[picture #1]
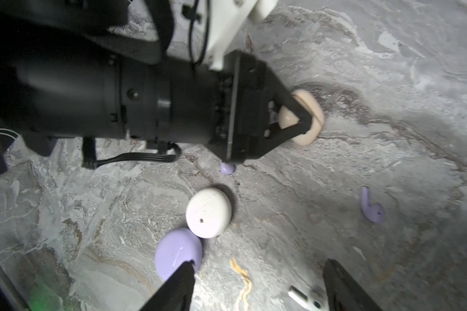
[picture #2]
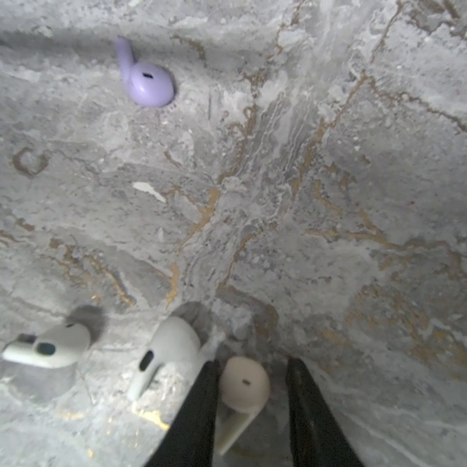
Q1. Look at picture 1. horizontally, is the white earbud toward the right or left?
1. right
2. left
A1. 1

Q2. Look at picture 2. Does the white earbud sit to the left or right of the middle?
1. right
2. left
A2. 2

